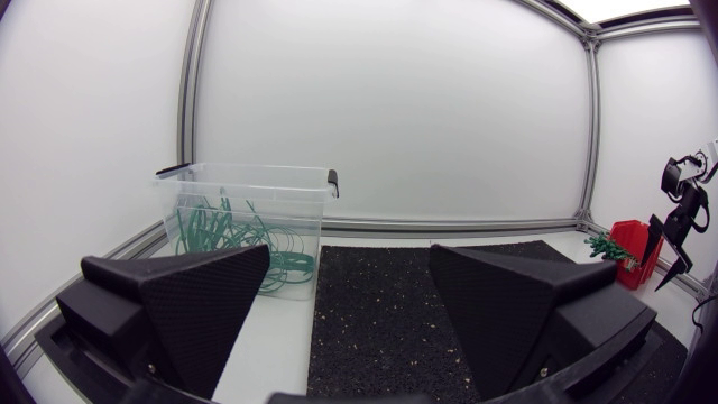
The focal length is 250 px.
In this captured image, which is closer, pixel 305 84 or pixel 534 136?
pixel 305 84

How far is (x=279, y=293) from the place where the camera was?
0.34 m

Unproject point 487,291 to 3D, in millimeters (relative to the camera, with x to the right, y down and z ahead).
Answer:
(42, 33, 63)

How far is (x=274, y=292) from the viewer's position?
0.34m

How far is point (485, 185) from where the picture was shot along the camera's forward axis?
0.65 metres

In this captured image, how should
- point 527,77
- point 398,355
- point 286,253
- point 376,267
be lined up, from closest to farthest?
point 398,355 < point 286,253 < point 376,267 < point 527,77

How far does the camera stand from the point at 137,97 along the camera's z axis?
36.1 centimetres

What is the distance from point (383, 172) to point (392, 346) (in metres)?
0.44

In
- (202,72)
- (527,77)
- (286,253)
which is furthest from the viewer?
(527,77)

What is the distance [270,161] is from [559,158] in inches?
36.06

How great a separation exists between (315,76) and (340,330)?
0.53 metres

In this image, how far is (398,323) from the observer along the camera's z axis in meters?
0.29

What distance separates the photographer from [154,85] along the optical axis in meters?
0.41

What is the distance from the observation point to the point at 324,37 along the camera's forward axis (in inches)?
21.77

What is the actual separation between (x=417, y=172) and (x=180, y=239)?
0.55 m

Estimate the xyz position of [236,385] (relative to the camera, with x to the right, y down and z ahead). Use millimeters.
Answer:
(-113, 205, 177)

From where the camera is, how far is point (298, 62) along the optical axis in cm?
56.3

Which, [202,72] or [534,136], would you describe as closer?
[202,72]

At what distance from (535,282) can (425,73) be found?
2.085 feet

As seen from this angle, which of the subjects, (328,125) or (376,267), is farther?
(328,125)

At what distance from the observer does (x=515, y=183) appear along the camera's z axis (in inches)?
25.81

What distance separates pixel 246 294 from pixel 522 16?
95.7 cm

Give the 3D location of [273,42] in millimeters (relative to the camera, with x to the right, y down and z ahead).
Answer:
(-188, -353, 548)
